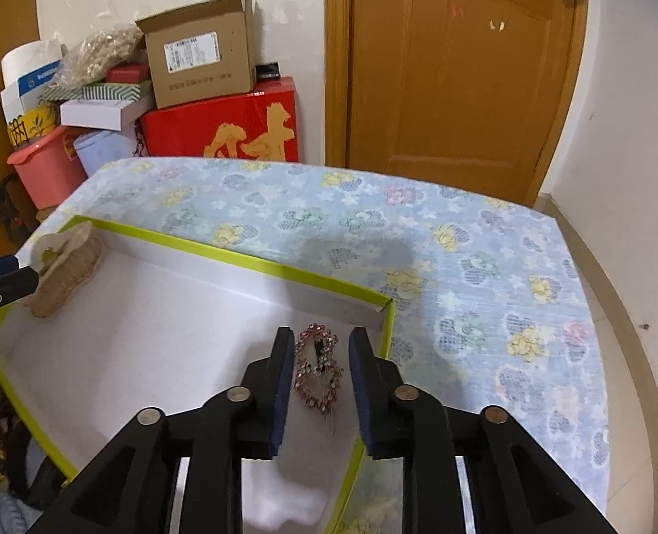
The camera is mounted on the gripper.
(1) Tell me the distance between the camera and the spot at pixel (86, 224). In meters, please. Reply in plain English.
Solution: The depth at the spot at pixel (86, 224) is 0.176 meters.
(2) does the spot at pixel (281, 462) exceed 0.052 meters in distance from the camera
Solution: yes
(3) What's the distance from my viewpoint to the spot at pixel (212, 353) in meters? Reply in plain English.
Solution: In this image, the depth of the spot at pixel (212, 353) is roughly 0.153 meters.
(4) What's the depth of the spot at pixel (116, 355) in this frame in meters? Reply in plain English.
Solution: The camera sees the spot at pixel (116, 355) at a depth of 0.146 meters.
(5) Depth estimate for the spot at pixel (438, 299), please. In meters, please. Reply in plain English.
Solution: The spot at pixel (438, 299) has a depth from the camera of 0.183 meters.
